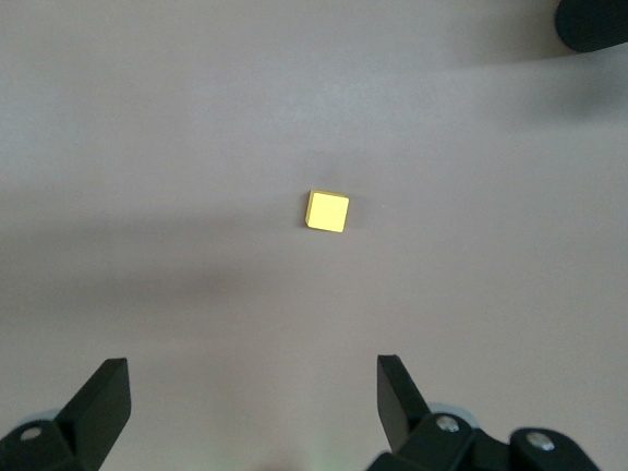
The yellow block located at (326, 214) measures fifty-five millimetres across.
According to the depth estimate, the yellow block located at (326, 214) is five hundred ninety-three millimetres from the camera.
